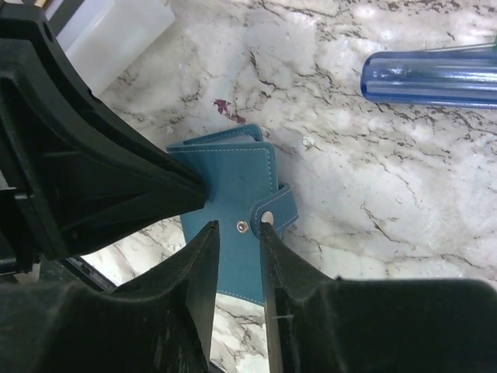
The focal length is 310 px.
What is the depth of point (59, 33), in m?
0.211
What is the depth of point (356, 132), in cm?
16.8
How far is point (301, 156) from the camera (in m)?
0.185
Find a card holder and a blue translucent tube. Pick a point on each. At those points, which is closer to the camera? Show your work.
Card holder: pixel (234, 159), depth ≈ 17.7 cm
Blue translucent tube: pixel (454, 78), depth ≈ 12.9 cm
Comparison: 12.9 < 17.7
Closer: blue translucent tube
